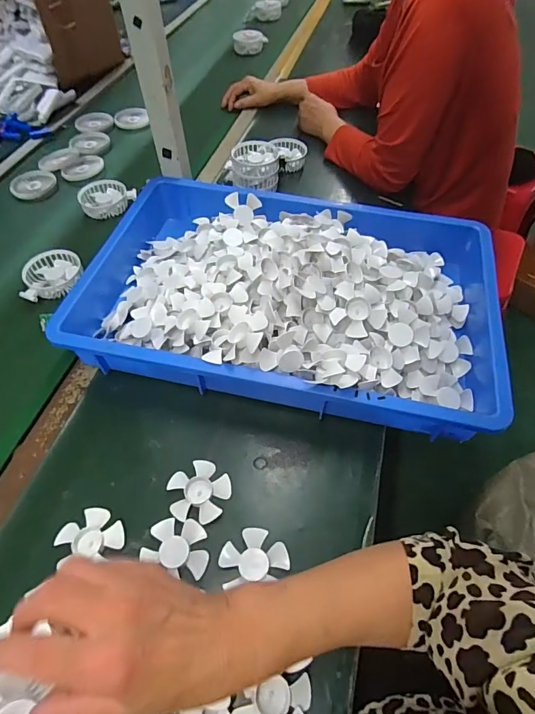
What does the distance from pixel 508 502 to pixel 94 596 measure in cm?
106.2

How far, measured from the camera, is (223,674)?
24.6 cm

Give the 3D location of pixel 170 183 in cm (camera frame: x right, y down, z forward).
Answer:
(-16.8, -30.1, 72.8)

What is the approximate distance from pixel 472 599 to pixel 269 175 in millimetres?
719

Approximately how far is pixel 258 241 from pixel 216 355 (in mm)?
209

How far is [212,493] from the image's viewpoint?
1.592ft

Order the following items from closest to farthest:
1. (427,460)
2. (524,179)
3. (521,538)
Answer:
(521,538) → (427,460) → (524,179)

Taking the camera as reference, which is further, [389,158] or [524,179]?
[524,179]

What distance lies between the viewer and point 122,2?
0.540 metres

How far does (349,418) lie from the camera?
0.543 m

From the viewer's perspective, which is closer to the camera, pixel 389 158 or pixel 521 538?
pixel 389 158

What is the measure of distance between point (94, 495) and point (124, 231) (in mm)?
399

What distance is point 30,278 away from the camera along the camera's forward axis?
67.3cm

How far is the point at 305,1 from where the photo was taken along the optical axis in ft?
4.790

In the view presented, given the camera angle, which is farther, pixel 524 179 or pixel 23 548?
pixel 524 179

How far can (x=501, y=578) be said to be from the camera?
30.9 cm

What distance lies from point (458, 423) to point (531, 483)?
2.457 ft

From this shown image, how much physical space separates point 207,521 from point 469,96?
759 mm

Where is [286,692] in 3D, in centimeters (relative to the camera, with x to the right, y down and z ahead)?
(1.7, 29.6, 37.0)

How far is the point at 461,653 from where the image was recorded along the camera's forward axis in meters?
0.278

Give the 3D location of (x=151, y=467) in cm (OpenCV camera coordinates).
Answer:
(-14.2, 13.5, 51.3)

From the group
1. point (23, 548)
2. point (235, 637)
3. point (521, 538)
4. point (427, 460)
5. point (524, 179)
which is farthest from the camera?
point (524, 179)

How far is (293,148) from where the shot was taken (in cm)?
88.3
